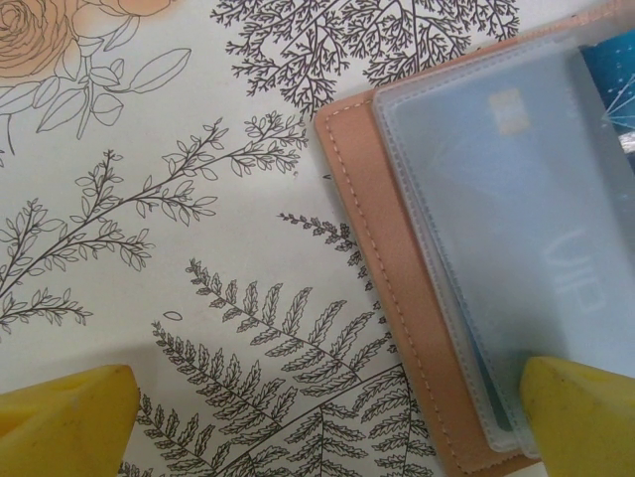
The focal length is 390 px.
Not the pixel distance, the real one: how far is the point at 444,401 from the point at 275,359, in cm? Roughly 4.6 cm.
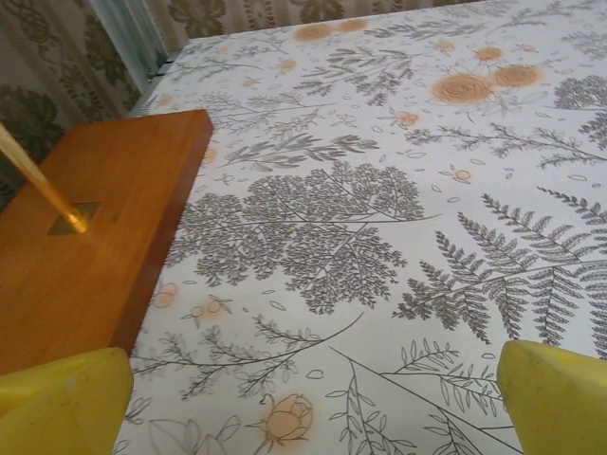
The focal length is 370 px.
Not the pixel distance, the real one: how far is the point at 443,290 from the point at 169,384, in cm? Roughly 13.3 cm.
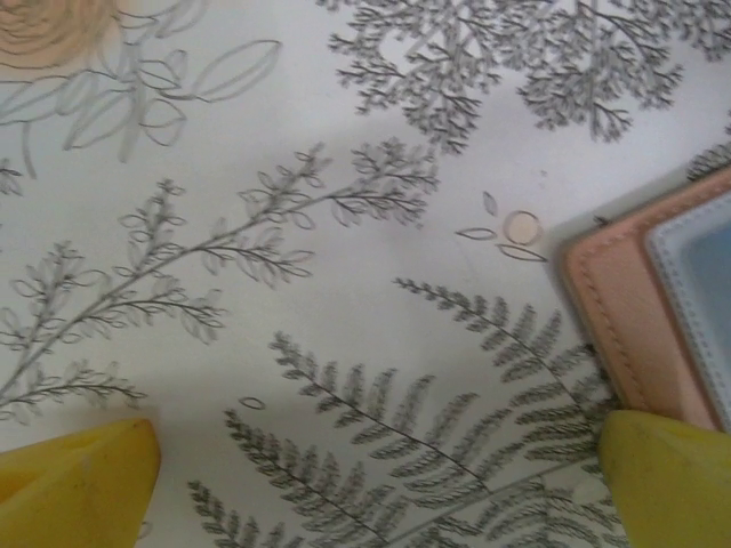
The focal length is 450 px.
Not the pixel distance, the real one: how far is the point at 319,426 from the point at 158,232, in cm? Roughly 5.4 cm.
